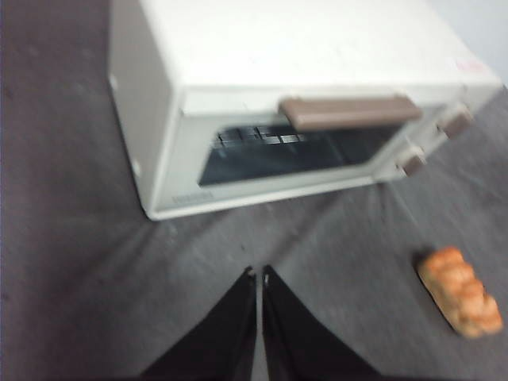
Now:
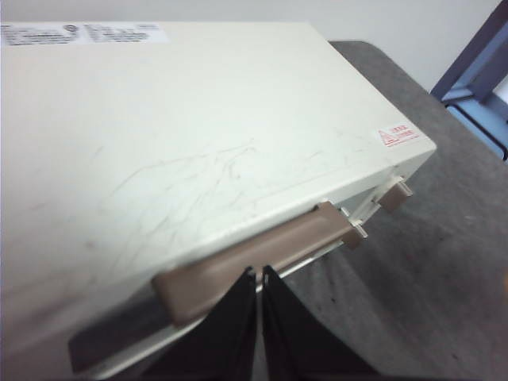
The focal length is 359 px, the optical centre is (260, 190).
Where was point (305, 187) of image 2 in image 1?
[390, 74]
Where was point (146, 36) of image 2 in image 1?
out of view
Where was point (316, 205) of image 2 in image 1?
[396, 95]
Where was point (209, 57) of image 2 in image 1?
out of view
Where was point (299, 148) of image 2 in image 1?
[389, 51]
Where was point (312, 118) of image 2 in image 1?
[400, 36]
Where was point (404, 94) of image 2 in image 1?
hidden
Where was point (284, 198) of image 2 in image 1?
[374, 75]
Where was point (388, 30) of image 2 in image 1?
[471, 19]
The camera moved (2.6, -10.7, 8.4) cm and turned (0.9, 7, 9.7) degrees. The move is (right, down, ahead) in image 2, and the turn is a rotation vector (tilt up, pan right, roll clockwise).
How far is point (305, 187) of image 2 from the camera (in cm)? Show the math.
Same point in image 1: (390, 74)
Lens distortion: small
With the camera's turn undone = (390, 74) rotated by (-0.9, -7, -9.7) degrees = (322, 68)
Shift in y = 68 - 187 = -119 px
Pixels from centre = 68 - 190 = -122 px
Depth = (focal length * move down - pixels from centre * move ahead) / shift = (359 * (-10.7) - (-122) * 8.4) / (-119) = (-3841.3 - (-1024.8)) / (-119) = -2816.5 / (-119) = 23.7 cm
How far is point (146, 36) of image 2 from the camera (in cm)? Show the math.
Same point in image 1: out of view, so can't triangulate
Estimated depth ≈ 29.3 cm
